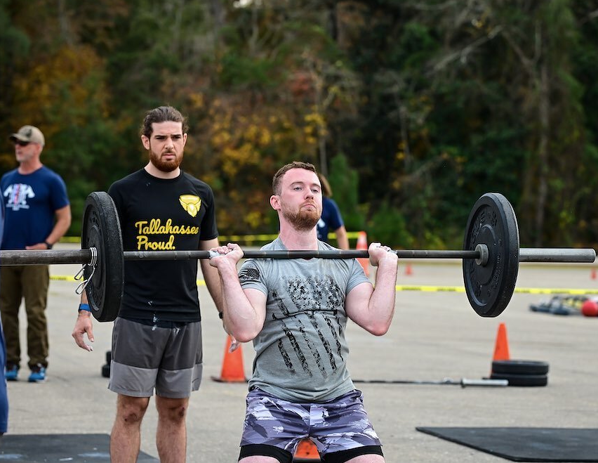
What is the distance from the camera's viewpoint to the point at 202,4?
40.3 m

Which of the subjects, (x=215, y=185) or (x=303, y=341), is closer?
(x=303, y=341)

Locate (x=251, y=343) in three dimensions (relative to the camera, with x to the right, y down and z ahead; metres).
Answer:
(-0.54, 1.29, 11.95)

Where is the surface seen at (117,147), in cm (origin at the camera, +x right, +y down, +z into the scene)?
(-730, -339, 4196)

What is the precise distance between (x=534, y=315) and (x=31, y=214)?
9810mm

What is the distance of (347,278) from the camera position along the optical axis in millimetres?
4344

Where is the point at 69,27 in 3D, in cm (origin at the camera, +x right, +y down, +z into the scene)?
(-922, -820, 4189)

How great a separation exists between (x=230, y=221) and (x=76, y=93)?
27.2 ft

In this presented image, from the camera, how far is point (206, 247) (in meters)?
5.24

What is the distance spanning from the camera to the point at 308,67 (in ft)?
124

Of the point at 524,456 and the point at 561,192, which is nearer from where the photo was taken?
the point at 524,456

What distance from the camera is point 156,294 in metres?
4.93

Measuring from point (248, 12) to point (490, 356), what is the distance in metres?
31.2

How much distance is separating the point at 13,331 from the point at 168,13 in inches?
1319

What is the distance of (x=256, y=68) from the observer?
39.2m

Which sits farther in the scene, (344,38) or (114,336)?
(344,38)

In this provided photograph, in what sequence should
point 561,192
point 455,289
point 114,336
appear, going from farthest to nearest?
point 561,192, point 455,289, point 114,336

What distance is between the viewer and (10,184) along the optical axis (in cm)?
869

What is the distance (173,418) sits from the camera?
4.96m

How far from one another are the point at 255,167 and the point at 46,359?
29858 mm

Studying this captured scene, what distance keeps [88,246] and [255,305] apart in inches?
36.3

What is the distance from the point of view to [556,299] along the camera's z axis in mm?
16998

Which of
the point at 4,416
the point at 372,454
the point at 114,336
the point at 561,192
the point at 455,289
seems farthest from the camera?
the point at 561,192
